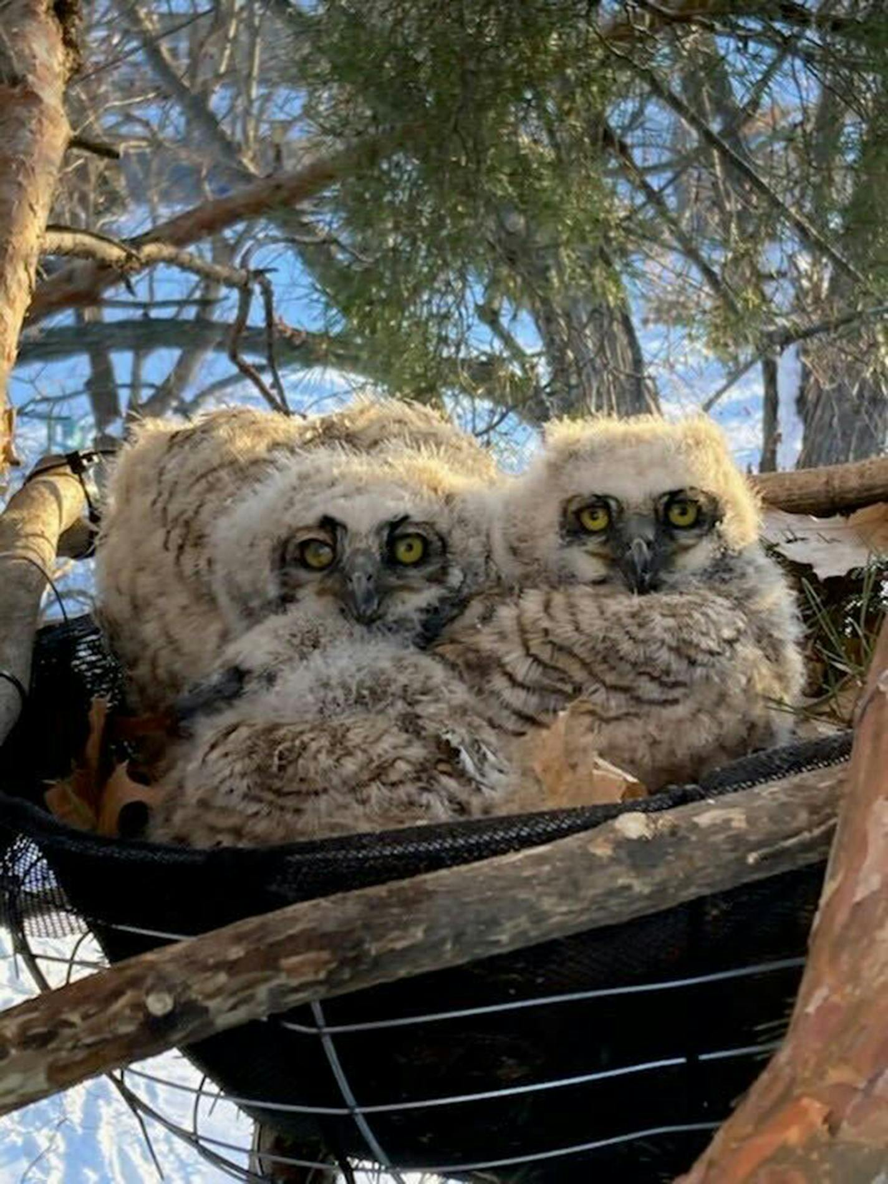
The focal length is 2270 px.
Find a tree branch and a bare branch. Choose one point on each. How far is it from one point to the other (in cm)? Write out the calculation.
Tree branch: pixel (207, 221), depth ≈ 243.1 cm
Bare branch: pixel (187, 339), depth ≈ 355.9 cm
Offset across the image ≈ 14.9 cm
Depth offset = 355.9 − 243.1 = 112.8 cm
Total distance = √(offset across the image² + depth offset²) = √(14.9² + 112.8²) = 113.8 cm
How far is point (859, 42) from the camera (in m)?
1.883
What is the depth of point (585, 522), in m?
1.446
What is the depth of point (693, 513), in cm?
144.3
